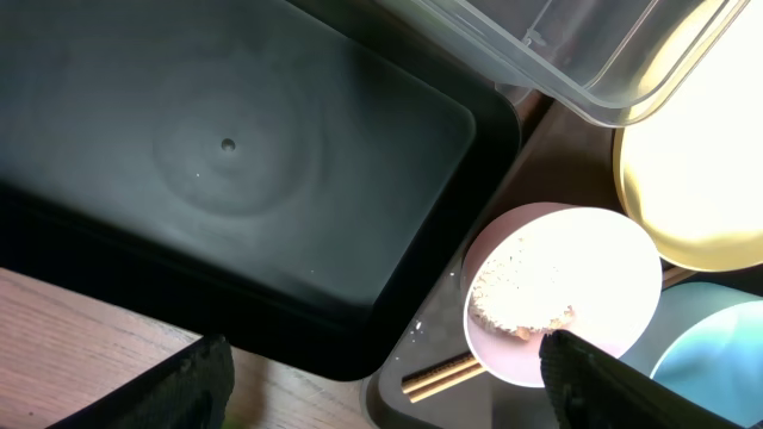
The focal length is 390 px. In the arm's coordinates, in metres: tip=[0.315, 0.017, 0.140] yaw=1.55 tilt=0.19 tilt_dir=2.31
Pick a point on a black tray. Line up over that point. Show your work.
Black tray: at (255, 161)
Going straight down, the gripper lands at: (350, 191)
Gap right in the picture ~ -0.054 m
Gap up in the picture ~ 0.019 m
Picture right, in the arm's axes = (cos(yaw), sin(yaw)) = (cos(1.55), sin(1.55)) = (0.021, 1.000)
Picture up, in the arm's axes = (-sin(yaw), cos(yaw)) = (-1.000, 0.021)
Move = gap right * picture right + gap up * picture up = -0.054 * (0.021, 1.000) + 0.019 * (-1.000, 0.021) = (-0.020, -0.054) m
Goal = tip + move = (0.315, 0.017) + (-0.020, -0.054) = (0.295, -0.037) m
Length of the move = sqrt((-0.020)**2 + (-0.054)**2) = 0.058 m
Lined up before moving (within 0.02 m)? 0.058 >= 0.02, so no
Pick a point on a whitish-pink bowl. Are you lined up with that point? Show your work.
Whitish-pink bowl: at (602, 250)
Going straight down, the gripper lands at: (350, 191)
Gap right in the picture ~ 0.158 m
Gap up in the picture ~ -0.037 m
Picture right, in the arm's axes = (cos(yaw), sin(yaw)) = (cos(1.55), sin(1.55)) = (0.021, 1.000)
Picture up, in the arm's axes = (-sin(yaw), cos(yaw)) = (-1.000, 0.021)
Move = gap right * picture right + gap up * picture up = 0.158 * (0.021, 1.000) + (-0.037) * (-1.000, 0.021) = (0.040, 0.157) m
Goal = tip + move = (0.315, 0.017) + (0.040, 0.157) = (0.355, 0.174) m
Length of the move = sqrt(0.040**2 + 0.157**2) = 0.162 m
Lined up (within 0.02 m)? 0.162 >= 0.02, so no
